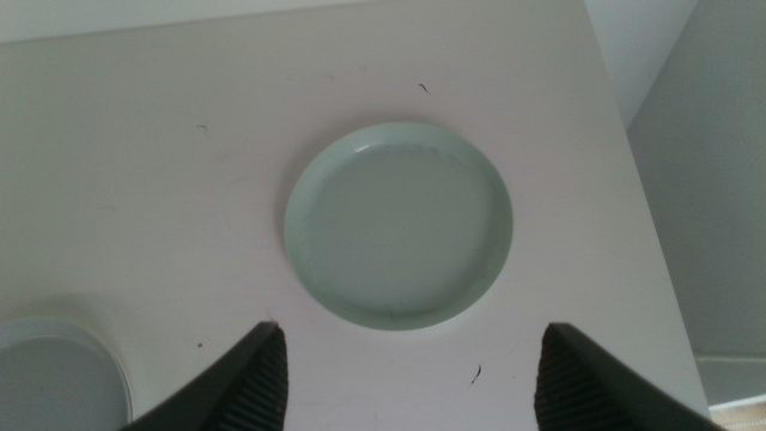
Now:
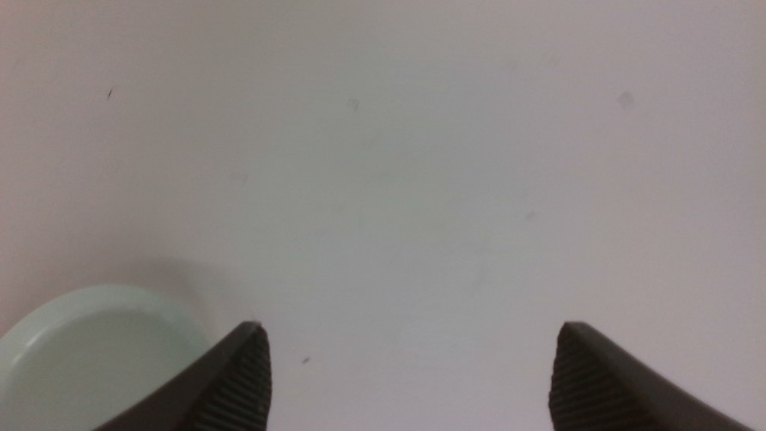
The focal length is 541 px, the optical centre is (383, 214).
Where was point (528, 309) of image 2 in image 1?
[386, 256]
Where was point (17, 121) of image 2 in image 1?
out of view
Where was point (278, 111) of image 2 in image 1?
[146, 136]
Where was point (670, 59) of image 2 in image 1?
[468, 37]
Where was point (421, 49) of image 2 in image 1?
[265, 61]
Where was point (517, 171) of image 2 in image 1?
[361, 148]
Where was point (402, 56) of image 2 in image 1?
[250, 70]
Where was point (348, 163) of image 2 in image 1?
[218, 169]
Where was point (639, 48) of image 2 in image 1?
[443, 32]
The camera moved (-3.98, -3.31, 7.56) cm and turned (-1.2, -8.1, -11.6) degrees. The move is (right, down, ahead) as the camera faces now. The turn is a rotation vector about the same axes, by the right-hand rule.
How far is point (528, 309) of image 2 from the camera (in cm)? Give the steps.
In image 1: (386, 256)
Lens distortion: small
Without the rotation = (386, 256) rotated by (1.2, 8.1, 11.6) degrees = (455, 253)
Shift in x = 455 - 528 = -73 px
Pixels from centre = 455 - 383 = 72 px
Depth = (focal length · move right - pixels from centre · move ahead) / shift = (541 · (-3.98) - 72 · 7.56) / (-73) = (-2153.18 - 544.32) / (-73) = -2697.5 / (-73) = 37.0 cm
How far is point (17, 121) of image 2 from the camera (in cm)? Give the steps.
In image 1: out of view, so can't triangulate
Depth by eye ≈ 48.1 cm
